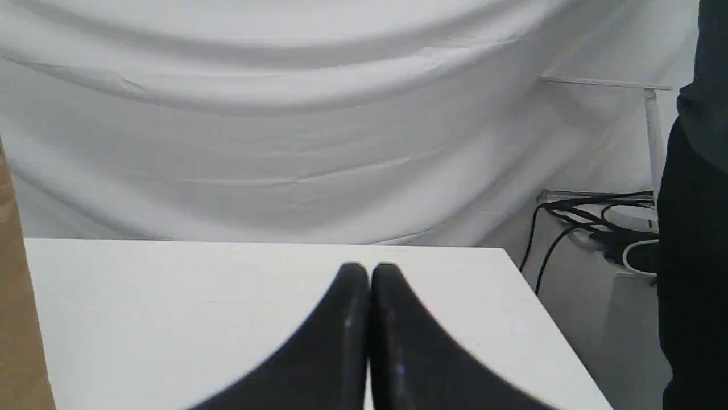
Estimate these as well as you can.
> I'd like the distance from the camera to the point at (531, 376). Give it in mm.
464
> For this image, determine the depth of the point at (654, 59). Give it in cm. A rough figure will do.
121
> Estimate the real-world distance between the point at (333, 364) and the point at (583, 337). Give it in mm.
1101
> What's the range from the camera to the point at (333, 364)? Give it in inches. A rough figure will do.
3
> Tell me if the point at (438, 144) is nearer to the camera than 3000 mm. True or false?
True.
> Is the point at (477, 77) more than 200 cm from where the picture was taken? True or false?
False.
